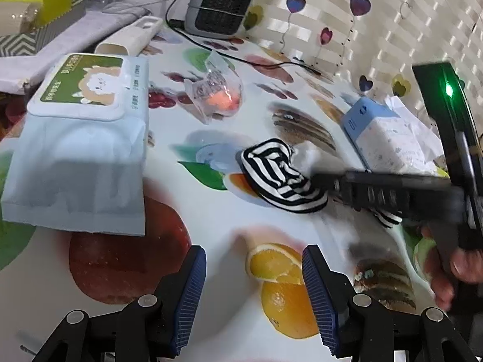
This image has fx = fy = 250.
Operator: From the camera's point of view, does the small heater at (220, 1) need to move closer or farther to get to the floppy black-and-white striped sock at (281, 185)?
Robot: closer
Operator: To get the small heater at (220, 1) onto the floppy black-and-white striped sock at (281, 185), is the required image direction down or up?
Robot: down
